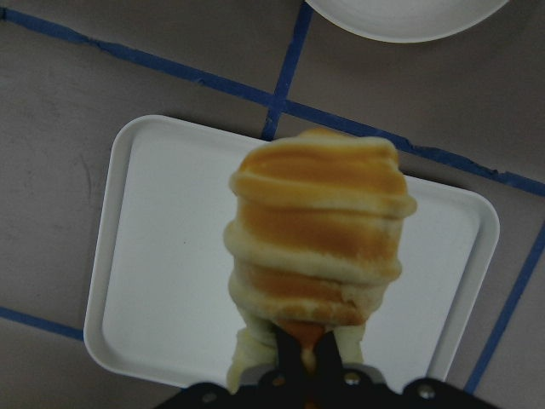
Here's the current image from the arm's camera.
[INFO] real distance the spot at pixel (484, 211) to the spot at pixel (215, 133) (mm): 220
[INFO] the spot at pixel (294, 276) or the spot at pixel (512, 216) nearer camera: spot at pixel (294, 276)
[INFO] range to the spot at pixel (522, 91) (mm): 299
[INFO] farthest of the spot at pixel (283, 61) and the spot at pixel (258, 308): spot at pixel (283, 61)
[INFO] the spot at pixel (215, 133) depth (mm): 303
[INFO] the spot at pixel (283, 61) distance from the spot at pixel (294, 276) (mm): 212
[INFO] the spot at pixel (512, 216) to the spot at pixel (258, 308) dist (mm): 273
